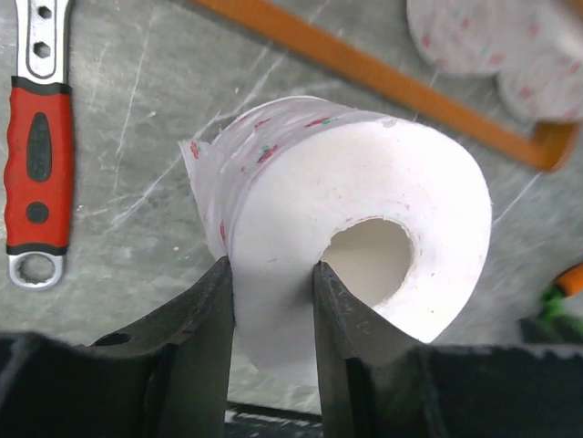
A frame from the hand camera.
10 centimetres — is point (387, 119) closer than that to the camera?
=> No
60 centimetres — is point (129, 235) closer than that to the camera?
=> Yes
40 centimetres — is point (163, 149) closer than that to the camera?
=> Yes
